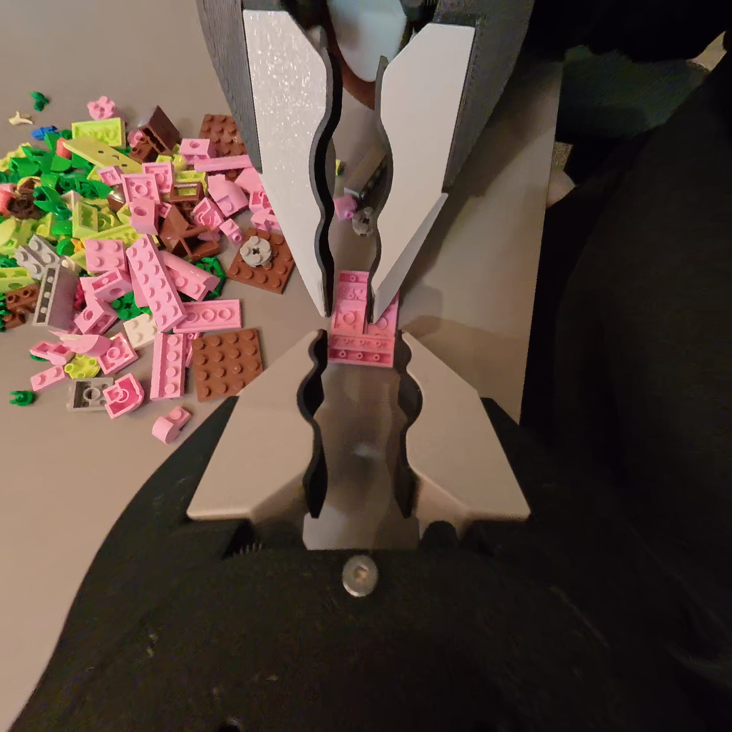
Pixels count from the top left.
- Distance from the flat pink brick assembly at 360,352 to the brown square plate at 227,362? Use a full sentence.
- The brown square plate at 227,362 and the flat pink brick assembly at 360,352 are 0.066 metres apart.
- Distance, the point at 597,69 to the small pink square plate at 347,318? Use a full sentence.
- The actual distance between the point at 597,69 and the small pink square plate at 347,318 is close to 0.290 metres.
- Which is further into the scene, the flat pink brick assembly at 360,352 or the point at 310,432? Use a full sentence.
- Between the flat pink brick assembly at 360,352 and the point at 310,432, the more distant from the lens is the flat pink brick assembly at 360,352.
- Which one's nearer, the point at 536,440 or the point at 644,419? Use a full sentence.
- In the depth comparison of the point at 536,440 and the point at 644,419, the closer one is the point at 644,419.
